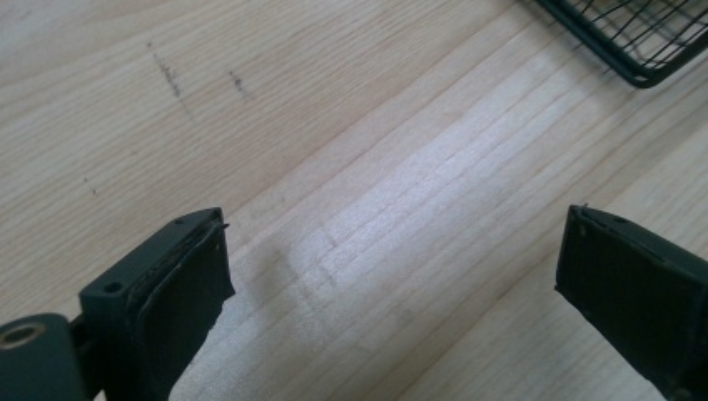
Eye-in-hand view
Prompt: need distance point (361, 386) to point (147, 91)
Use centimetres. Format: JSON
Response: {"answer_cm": 12.8}

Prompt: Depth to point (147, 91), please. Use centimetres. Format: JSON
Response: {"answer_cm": 13.5}

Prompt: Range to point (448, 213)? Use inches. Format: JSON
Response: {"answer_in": 4.6}

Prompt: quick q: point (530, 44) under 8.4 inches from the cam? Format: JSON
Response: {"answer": true}

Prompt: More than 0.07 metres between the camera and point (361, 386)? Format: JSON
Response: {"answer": true}

